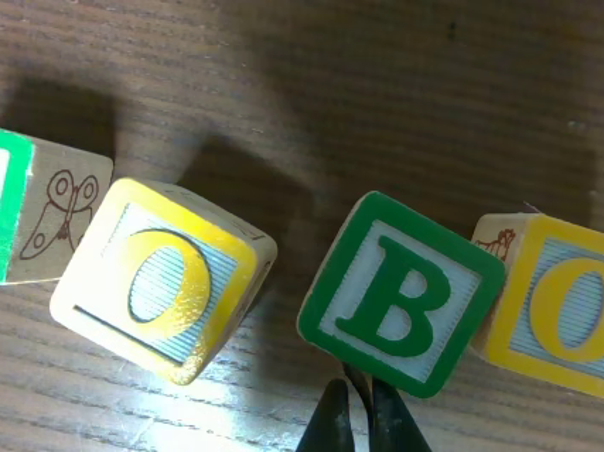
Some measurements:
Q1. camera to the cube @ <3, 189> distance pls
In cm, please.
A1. 8.1 centimetres

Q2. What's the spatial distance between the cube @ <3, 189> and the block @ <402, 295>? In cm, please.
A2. 7.3 centimetres

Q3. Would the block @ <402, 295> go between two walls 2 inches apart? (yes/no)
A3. yes

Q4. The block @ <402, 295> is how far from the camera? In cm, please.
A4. 8.0 centimetres

